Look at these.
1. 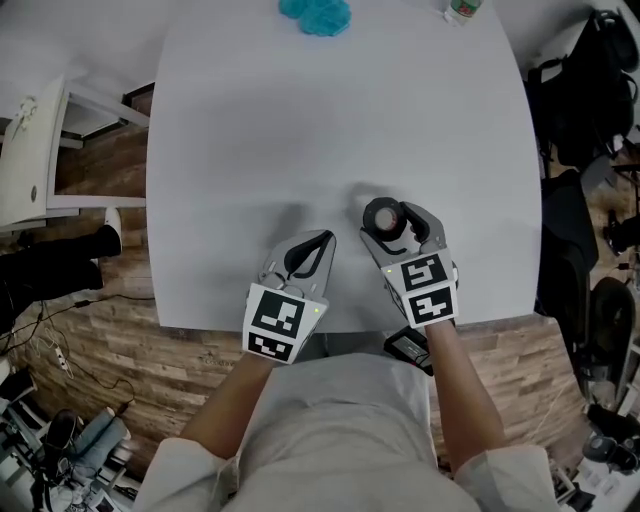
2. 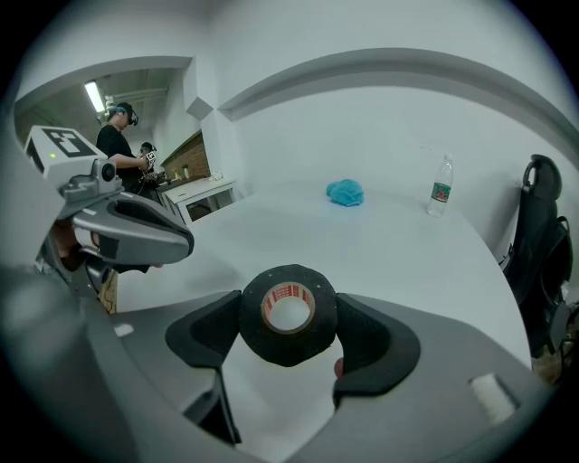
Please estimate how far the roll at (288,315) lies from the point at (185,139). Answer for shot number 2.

about 281.3 centimetres

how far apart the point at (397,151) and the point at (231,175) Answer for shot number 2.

about 143.9 centimetres

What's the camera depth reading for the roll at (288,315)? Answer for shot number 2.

about 18.3 centimetres

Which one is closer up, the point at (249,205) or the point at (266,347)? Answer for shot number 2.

the point at (266,347)

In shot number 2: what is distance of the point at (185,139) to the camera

about 171.1 centimetres

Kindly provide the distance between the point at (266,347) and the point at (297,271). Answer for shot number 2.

about 6.1 centimetres

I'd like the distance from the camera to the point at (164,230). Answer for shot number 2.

about 9.5 centimetres

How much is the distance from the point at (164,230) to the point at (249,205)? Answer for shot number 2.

about 47.9 centimetres

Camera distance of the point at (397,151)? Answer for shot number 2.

about 57.0 centimetres

